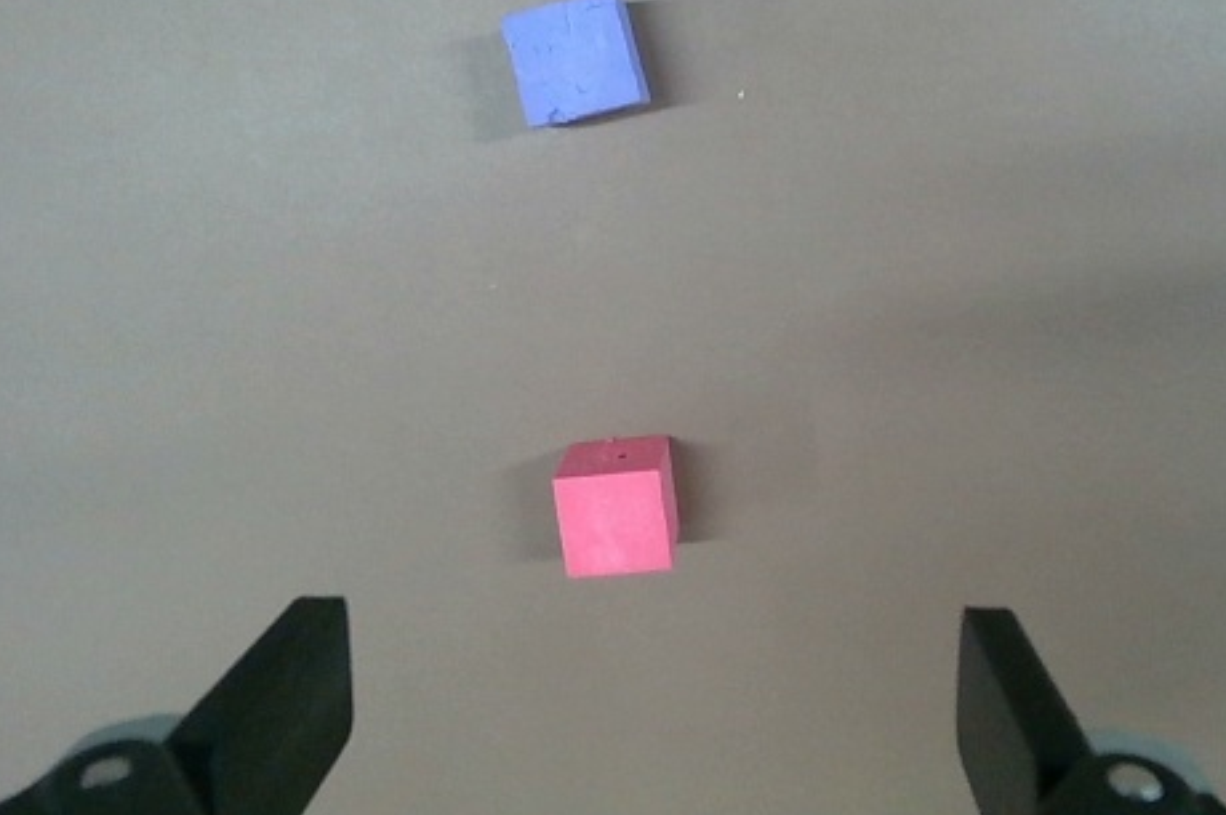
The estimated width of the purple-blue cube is 66 mm.
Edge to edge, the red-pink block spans 65 mm.
